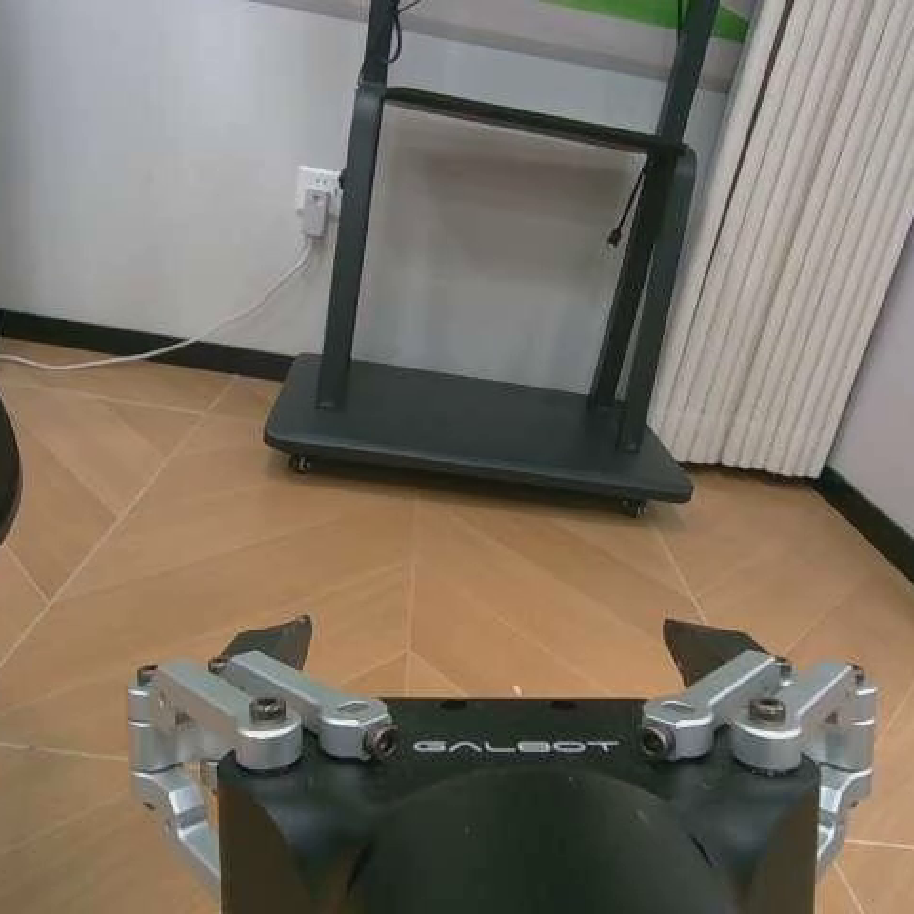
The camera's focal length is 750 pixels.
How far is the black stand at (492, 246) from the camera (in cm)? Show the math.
Physical span ~ 55.9 cm
Edge pixels: (337, 238), (679, 257)
Apparent span = sqrt((679 - 337)**2 + (257 - 238)**2) = 343 px
Depth = focal length * physical span / apparent span = 750 * 55.9 / 343 = 122.2 cm
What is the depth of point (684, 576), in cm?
111.8
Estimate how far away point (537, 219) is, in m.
1.454
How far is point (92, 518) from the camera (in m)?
0.983
